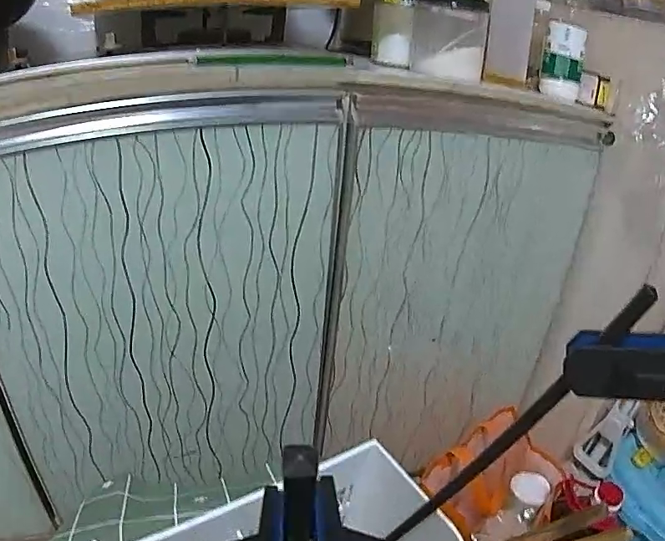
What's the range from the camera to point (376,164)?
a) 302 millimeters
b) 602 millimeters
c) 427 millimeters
b
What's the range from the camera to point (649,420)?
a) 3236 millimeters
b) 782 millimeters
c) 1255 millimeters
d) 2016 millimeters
b
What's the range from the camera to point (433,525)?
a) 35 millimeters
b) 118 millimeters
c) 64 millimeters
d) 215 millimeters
d
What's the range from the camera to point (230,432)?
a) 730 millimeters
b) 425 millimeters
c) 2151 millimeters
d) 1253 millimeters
a
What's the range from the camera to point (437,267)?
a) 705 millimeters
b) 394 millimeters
a
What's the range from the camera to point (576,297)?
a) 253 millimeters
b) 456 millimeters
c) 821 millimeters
c
